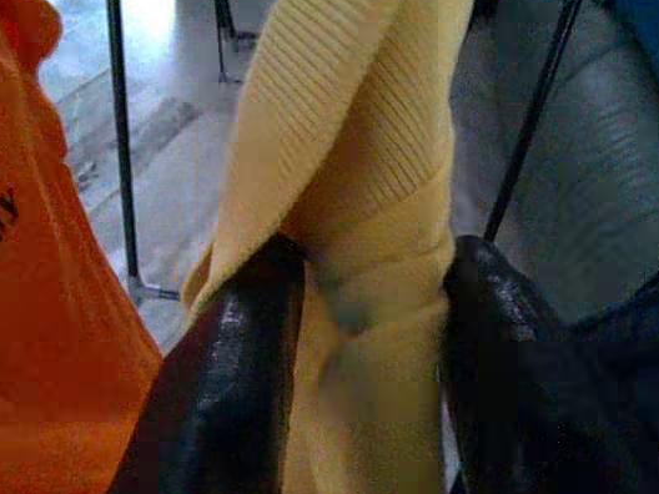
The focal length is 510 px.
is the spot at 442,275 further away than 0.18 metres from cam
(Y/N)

N

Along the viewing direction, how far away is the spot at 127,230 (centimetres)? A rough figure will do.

77 centimetres

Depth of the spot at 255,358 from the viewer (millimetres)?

62 millimetres

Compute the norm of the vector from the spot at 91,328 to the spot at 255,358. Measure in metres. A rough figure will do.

0.37 metres

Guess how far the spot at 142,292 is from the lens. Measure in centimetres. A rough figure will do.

83 centimetres

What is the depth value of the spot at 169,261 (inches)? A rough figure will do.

35 inches

